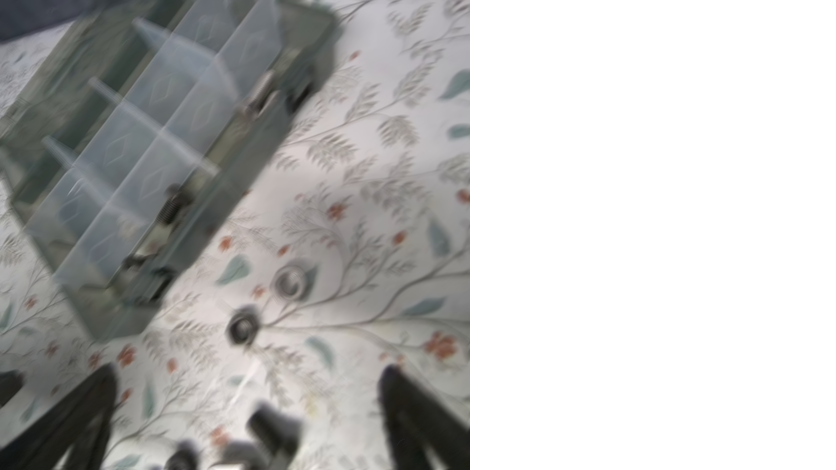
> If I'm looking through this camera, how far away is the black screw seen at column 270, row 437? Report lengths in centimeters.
17.1 centimetres
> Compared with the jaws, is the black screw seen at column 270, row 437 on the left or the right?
Right
